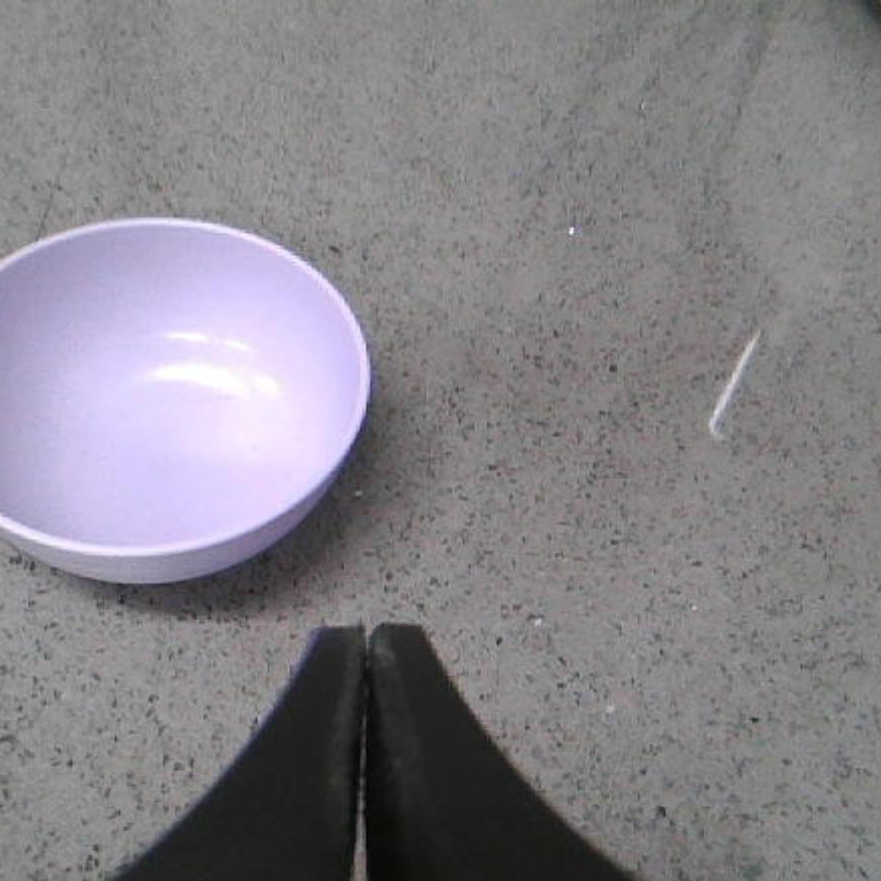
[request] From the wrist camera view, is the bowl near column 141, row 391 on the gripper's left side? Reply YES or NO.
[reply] YES
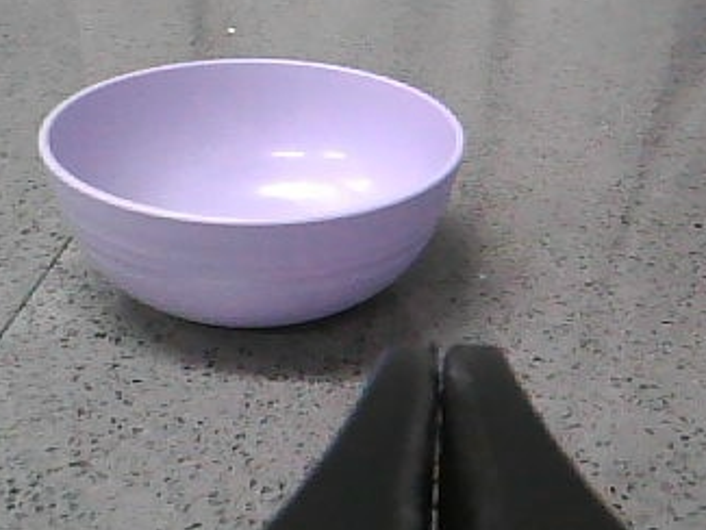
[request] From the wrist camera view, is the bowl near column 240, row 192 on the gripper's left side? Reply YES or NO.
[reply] YES
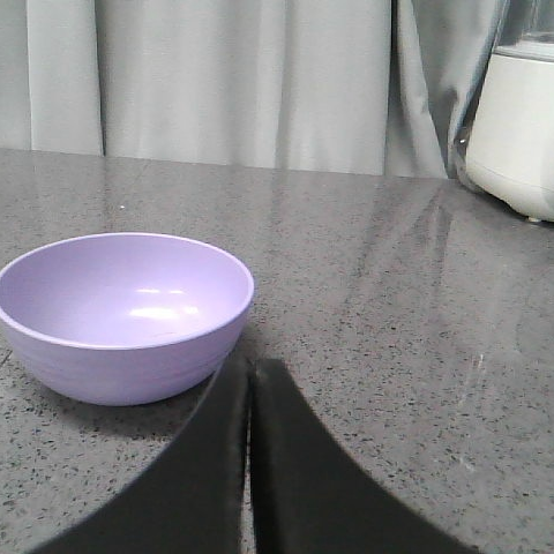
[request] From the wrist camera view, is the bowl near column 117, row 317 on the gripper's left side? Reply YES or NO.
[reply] YES
